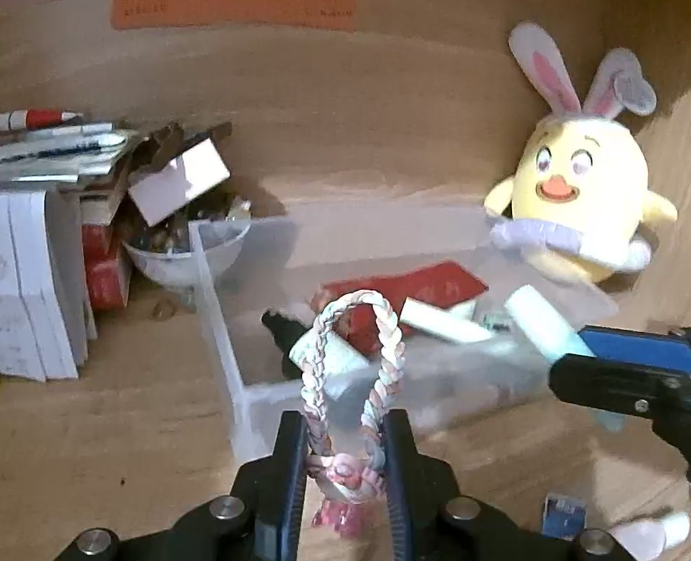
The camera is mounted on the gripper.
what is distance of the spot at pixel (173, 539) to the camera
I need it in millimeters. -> 65 millimeters
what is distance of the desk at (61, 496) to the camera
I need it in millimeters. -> 178 millimeters
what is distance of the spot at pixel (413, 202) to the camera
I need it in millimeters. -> 468 millimeters
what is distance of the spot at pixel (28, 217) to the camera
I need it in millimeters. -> 190 millimeters
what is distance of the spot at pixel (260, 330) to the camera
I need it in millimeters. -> 318 millimeters
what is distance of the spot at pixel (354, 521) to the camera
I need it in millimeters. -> 196 millimeters
